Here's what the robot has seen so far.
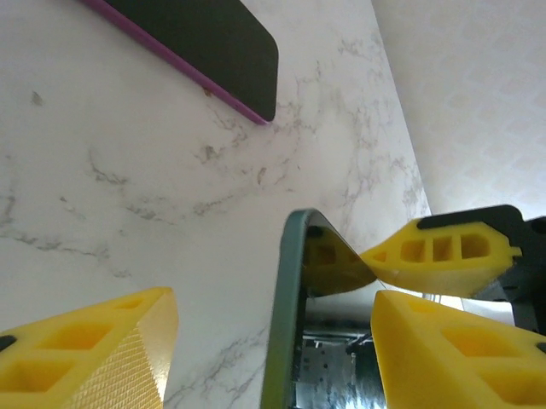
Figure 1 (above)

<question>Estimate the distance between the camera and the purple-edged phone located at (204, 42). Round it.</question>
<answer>7 in.</answer>
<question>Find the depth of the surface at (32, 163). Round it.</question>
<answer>5 in.</answer>
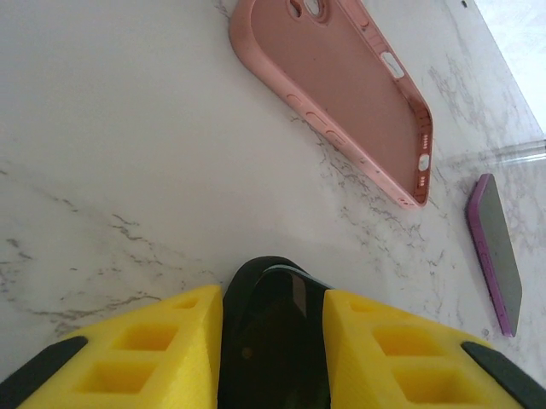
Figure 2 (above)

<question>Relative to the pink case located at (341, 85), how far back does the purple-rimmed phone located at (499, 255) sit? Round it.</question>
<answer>5 in.</answer>
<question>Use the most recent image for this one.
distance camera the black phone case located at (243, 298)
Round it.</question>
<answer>4 in.</answer>
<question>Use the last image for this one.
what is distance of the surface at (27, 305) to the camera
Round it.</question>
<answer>3 in.</answer>
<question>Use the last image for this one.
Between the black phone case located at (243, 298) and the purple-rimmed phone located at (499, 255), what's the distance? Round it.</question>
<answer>11 in.</answer>
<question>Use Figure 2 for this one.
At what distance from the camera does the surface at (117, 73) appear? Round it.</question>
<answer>4 in.</answer>
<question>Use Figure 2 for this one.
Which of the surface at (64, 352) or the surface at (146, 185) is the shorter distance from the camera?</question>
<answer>The surface at (64, 352).</answer>
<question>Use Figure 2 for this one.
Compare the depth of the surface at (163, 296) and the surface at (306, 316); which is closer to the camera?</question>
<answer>The surface at (163, 296).</answer>
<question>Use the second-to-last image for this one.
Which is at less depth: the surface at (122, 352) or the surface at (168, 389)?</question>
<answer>The surface at (122, 352).</answer>
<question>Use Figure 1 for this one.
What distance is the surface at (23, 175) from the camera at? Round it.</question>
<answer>4 in.</answer>
